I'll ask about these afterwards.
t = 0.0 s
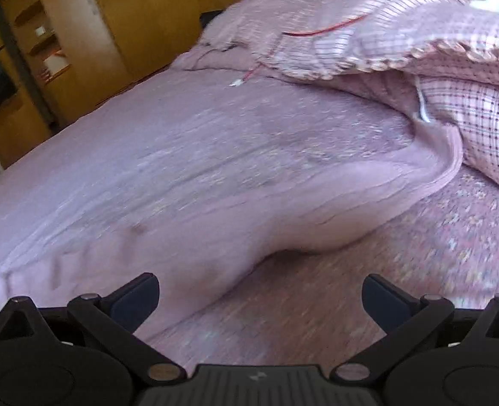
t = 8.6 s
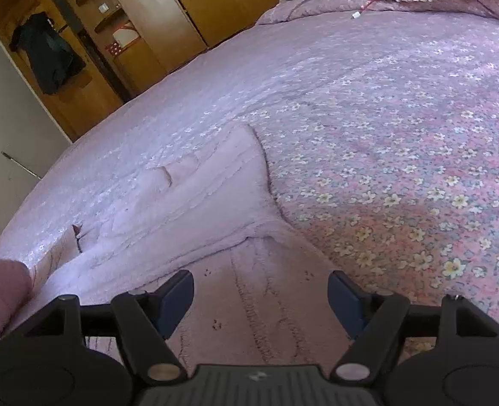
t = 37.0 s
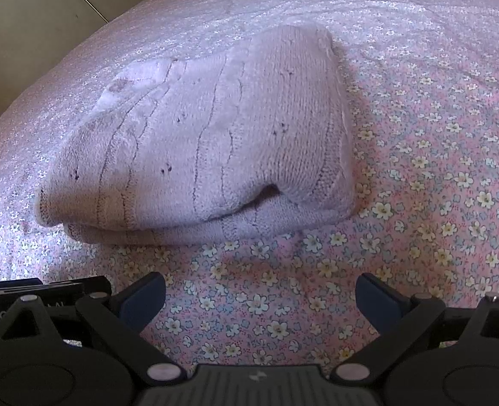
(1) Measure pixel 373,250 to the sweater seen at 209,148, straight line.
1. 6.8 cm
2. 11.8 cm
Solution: 2.
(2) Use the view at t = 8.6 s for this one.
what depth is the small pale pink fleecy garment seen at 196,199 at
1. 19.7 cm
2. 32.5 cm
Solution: 2.
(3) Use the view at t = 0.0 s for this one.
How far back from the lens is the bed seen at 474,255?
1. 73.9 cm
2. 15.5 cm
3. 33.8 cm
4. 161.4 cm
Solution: 2.
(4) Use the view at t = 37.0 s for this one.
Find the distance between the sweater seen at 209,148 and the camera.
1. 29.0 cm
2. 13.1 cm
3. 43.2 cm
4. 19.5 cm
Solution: 4.
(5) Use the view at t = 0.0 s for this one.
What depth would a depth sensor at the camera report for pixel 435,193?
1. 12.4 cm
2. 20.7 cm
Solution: 2.
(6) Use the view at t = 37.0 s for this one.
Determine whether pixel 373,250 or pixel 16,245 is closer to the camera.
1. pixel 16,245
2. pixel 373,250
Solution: 2.
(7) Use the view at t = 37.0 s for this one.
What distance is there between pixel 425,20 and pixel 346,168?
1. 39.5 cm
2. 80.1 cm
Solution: 1.
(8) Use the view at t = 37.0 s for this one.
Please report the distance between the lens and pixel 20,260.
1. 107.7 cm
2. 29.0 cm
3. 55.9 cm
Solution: 2.
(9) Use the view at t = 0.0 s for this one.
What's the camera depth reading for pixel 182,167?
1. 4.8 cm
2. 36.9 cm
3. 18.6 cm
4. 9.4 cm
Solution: 2.
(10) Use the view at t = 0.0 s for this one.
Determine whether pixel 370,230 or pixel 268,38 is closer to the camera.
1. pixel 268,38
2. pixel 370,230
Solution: 2.
